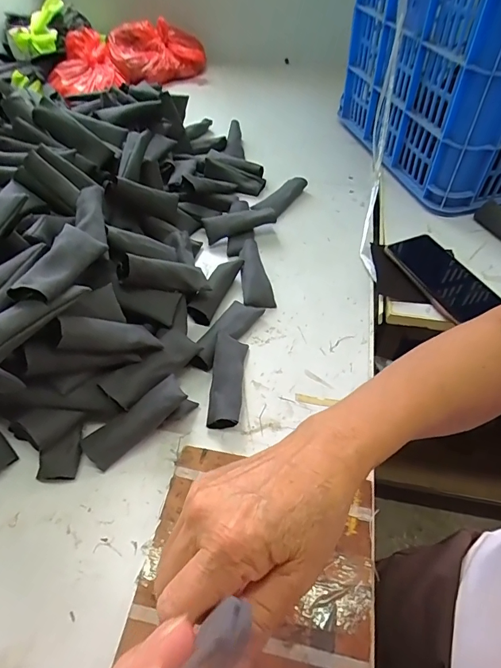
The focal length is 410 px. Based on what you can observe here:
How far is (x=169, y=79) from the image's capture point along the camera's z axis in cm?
100.2

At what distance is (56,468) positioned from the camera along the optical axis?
378 mm

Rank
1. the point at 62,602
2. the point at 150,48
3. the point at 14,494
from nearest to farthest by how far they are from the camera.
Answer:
the point at 62,602 → the point at 14,494 → the point at 150,48

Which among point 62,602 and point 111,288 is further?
point 111,288

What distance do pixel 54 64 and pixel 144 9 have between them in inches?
23.16

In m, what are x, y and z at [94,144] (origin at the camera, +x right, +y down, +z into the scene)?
(-0.215, -0.262, 0.560)

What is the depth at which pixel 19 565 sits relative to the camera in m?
0.340

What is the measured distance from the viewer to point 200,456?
38.4cm

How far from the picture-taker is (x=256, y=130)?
1055 mm

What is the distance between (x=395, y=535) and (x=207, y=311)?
87.9cm

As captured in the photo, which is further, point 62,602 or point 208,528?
point 62,602

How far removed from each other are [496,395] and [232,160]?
56.5 cm

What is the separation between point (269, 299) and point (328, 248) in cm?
14.3

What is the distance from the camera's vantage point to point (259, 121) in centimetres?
103.1

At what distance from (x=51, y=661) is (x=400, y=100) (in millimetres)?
776

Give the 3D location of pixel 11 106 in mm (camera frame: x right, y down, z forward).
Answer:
(-313, -298, 533)

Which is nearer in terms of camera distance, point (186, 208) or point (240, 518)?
point (240, 518)

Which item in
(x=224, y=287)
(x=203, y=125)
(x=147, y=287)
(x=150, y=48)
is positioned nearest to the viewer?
(x=147, y=287)

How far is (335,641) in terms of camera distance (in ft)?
0.959

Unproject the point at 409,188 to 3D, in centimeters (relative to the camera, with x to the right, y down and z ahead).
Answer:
(25.7, -23.5, 65.6)

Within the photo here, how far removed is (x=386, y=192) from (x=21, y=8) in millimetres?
988

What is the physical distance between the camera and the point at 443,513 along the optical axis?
1064 mm

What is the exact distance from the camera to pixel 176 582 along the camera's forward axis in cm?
17.1
